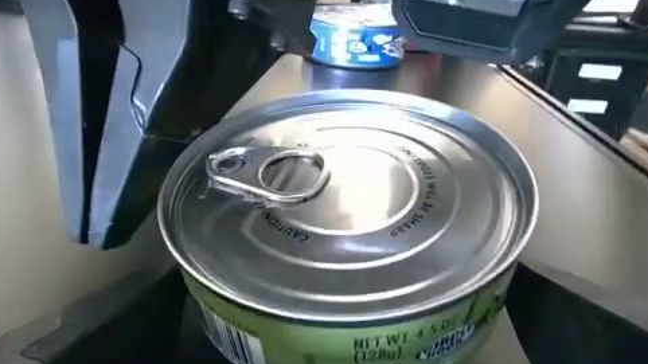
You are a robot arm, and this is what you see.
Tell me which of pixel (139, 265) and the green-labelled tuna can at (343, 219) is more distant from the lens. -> pixel (139, 265)
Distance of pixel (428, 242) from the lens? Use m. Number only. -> 0.088
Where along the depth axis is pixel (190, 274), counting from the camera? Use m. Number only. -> 0.081
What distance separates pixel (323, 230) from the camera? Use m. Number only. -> 0.091
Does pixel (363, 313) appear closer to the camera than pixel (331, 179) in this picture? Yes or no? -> Yes.
